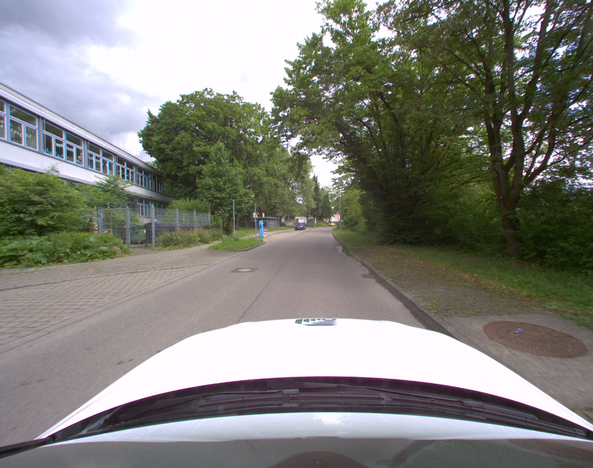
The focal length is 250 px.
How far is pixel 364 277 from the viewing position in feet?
23.3

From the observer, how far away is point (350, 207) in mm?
36076

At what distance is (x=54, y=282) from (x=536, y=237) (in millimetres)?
14518

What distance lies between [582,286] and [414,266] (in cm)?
380

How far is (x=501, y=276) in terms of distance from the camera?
5388mm

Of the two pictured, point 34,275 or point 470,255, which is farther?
point 470,255

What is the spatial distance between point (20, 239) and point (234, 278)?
340 inches

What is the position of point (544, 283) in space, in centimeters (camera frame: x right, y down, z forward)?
(473, 94, 459)

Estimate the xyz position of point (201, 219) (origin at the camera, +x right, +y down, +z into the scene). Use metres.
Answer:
(-7.94, -1.23, 22.07)

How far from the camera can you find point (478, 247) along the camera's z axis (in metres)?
9.67

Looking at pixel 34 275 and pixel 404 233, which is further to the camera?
pixel 404 233

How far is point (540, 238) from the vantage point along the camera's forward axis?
6720 mm

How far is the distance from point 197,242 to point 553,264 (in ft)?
54.7

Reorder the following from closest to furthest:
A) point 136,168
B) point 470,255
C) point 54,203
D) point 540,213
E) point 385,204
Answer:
1. point 540,213
2. point 470,255
3. point 54,203
4. point 385,204
5. point 136,168

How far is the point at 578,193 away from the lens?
550cm

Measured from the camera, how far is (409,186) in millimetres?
11704

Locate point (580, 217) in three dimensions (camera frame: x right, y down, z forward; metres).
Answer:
(6.86, -0.40, 5.68)

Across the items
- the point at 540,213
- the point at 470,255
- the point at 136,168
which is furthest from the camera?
the point at 136,168

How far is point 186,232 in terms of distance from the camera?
15446 millimetres

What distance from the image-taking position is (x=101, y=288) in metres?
6.42

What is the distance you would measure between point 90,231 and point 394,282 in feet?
43.4

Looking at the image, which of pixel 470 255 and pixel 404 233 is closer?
pixel 470 255

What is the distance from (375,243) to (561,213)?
968 centimetres
